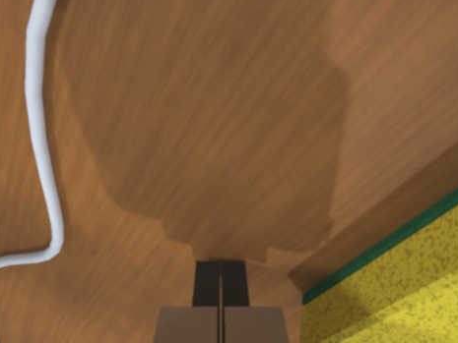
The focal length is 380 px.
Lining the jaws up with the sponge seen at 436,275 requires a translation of 2.5 inches to the right and 1.7 inches up.
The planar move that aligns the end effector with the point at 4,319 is 6.3 inches to the left and 3.8 inches down.
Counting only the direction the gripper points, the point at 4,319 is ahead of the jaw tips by 2.9 inches.
